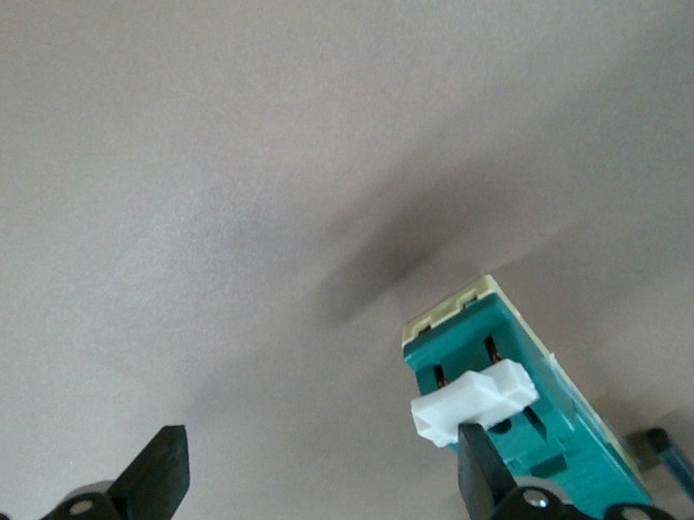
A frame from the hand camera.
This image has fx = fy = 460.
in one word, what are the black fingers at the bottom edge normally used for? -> gripping
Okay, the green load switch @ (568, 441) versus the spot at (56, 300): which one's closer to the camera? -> the green load switch @ (568, 441)
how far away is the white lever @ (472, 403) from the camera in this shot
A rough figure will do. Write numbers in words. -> six inches
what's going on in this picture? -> two black gripper fingers are over a plain greyish surface, with the right one by a teal switch-like device that has a white lever and a cream base.
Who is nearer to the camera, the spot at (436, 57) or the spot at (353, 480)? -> the spot at (436, 57)
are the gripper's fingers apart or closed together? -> wide apart
